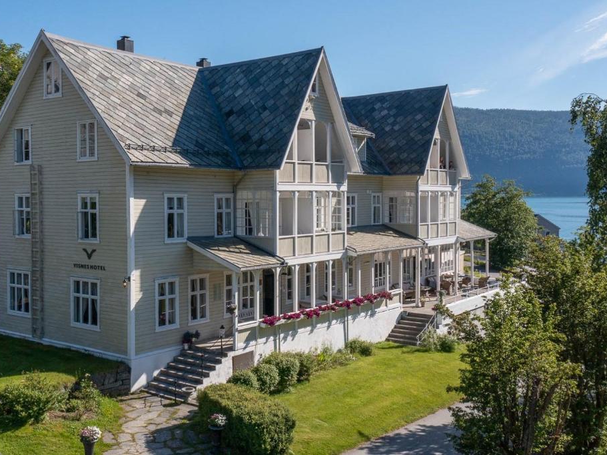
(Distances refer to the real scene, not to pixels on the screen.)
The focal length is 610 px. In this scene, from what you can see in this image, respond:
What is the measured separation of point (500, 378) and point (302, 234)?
1336cm

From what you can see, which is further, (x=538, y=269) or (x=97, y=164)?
(x=97, y=164)

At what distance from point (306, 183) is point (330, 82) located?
467cm

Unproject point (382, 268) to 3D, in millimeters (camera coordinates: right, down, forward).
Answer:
(4630, 2411, 35605)

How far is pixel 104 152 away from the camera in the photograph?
74.4 feet

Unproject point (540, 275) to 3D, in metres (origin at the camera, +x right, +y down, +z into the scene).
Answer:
(7.27, 1.47, 18.64)

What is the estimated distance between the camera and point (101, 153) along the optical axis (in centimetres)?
2278

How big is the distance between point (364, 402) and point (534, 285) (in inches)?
293

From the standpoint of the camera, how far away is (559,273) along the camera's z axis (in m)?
18.0

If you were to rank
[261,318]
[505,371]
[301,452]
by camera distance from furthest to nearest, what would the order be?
[261,318]
[301,452]
[505,371]

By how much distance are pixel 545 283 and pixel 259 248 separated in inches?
458

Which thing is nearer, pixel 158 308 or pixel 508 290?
pixel 508 290

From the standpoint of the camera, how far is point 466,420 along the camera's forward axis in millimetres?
15399

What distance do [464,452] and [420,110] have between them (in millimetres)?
23834

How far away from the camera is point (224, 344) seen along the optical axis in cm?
2382

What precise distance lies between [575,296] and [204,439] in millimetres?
11529

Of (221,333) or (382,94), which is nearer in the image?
(221,333)

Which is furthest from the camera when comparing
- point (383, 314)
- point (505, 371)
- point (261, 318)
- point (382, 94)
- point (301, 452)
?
point (382, 94)

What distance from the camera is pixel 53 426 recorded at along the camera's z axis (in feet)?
56.8

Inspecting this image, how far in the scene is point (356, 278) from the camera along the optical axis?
32969 mm

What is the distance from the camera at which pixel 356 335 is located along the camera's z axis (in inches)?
1158

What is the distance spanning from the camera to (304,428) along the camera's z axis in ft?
63.2

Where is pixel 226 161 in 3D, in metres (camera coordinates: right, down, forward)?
(-3.19, -2.75, 25.52)
